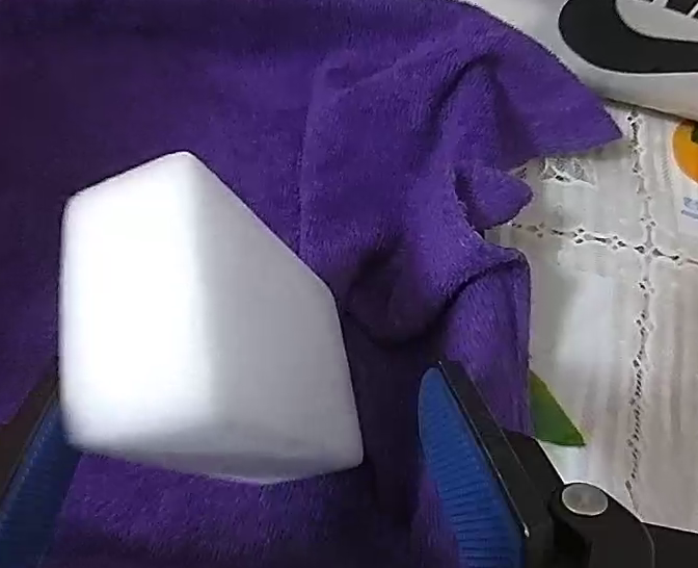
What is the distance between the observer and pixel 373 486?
163 millimetres

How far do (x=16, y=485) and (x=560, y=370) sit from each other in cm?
15.7

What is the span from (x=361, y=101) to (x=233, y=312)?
12.0cm

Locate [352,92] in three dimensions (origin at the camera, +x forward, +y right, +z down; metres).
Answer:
(0.207, 0.002, -0.064)

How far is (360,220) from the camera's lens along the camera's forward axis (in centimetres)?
19.4

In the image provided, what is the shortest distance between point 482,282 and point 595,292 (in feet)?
0.210

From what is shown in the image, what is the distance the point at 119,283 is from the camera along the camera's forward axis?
102 millimetres

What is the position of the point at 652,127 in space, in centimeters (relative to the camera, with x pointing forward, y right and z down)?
(23.8, 12.8, -6.0)

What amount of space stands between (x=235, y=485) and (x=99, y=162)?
0.401ft

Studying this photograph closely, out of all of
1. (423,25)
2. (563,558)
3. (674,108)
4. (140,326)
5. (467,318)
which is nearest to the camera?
(563,558)

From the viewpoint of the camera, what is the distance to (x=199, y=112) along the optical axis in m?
0.220

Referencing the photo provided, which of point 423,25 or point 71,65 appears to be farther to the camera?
point 71,65

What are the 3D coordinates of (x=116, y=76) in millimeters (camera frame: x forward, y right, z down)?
(228, -90, -80)

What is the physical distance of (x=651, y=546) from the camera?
73mm

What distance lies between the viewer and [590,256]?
0.208 m

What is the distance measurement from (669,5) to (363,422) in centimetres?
16.9

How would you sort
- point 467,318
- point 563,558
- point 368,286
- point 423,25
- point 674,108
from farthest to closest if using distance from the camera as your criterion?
point 674,108, point 423,25, point 368,286, point 467,318, point 563,558

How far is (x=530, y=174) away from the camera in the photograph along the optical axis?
22.3 centimetres

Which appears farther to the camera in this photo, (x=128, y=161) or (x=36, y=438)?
(x=128, y=161)

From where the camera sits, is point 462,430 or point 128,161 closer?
point 462,430

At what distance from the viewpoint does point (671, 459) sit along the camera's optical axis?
17.6 centimetres

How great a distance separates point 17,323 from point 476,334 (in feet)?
0.445

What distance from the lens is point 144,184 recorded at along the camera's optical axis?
0.363 ft
